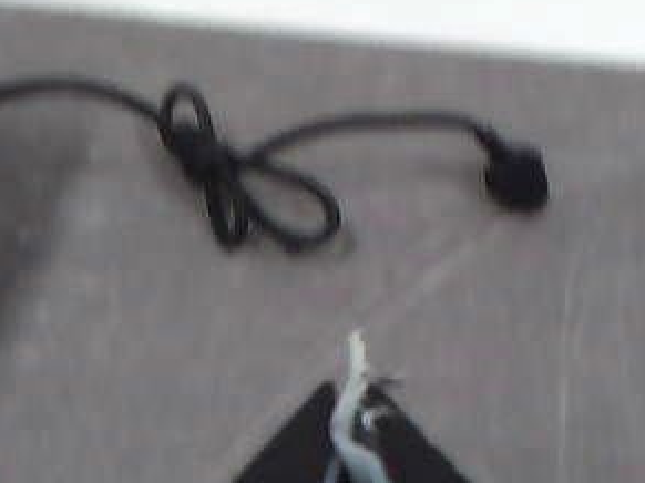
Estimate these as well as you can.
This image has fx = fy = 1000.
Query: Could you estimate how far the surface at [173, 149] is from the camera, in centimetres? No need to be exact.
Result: around 57 cm
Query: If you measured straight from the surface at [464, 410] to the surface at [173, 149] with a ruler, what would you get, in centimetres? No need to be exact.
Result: around 23 cm
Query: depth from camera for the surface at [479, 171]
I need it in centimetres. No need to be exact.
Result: around 60 cm
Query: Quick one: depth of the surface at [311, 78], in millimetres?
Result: around 683 mm
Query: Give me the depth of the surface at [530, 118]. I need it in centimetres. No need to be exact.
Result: around 66 cm
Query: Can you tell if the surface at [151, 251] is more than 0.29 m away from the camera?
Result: yes
